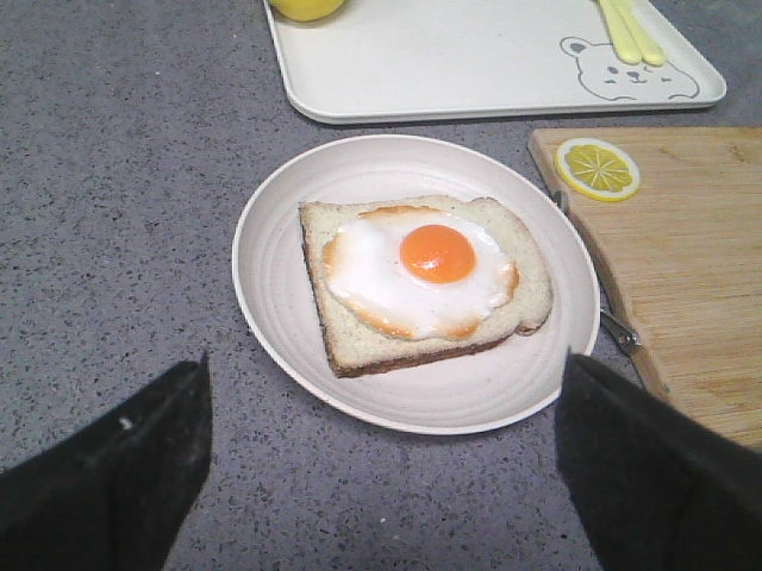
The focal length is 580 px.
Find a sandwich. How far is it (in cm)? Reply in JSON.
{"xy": [423, 280], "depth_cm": 30.6}
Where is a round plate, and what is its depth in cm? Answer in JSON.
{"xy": [280, 214], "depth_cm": 33.8}
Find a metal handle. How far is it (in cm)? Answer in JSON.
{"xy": [619, 334], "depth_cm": 32.7}
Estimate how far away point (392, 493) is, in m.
0.262
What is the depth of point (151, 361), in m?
0.283
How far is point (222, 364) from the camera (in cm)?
28.7
